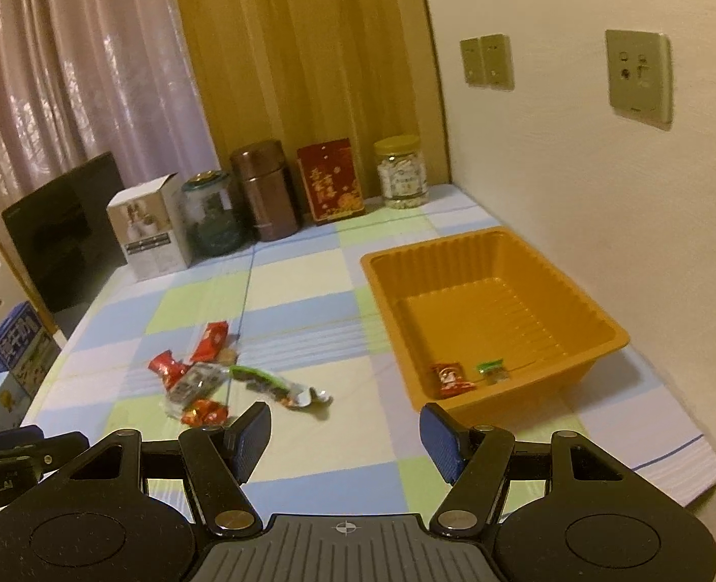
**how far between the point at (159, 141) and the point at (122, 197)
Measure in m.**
I'd say 0.973 metres.

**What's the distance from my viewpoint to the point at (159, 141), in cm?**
The depth is 140.9 centimetres.

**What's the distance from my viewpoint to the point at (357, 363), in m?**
Estimated at 0.420 metres.

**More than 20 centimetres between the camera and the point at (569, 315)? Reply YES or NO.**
YES.

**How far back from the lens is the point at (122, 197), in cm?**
I'd say 64.8 centimetres.

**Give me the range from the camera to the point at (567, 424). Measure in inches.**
The camera is 11.6 inches from the point at (567, 424).

